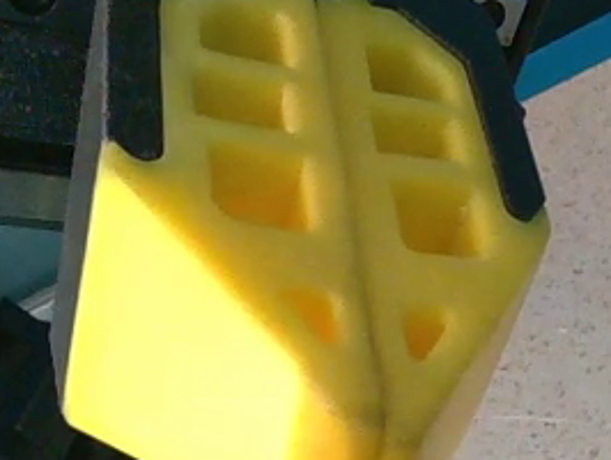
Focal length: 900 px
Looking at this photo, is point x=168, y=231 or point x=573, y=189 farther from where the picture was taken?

Point x=573, y=189

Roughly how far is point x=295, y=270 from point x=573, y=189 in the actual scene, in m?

Approximately 0.474 m

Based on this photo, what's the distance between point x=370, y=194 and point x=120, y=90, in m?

Approximately 0.028 m

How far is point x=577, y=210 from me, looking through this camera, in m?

Approximately 0.511 m

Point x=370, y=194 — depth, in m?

Approximately 0.095 m

